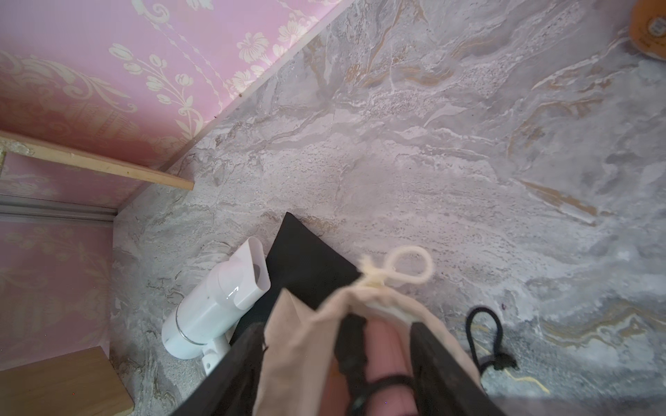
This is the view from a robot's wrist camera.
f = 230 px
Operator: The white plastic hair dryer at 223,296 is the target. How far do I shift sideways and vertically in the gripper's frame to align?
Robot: Left 12.3 centimetres and down 11.2 centimetres.
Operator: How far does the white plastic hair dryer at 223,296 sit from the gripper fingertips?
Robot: 20.7 centimetres.
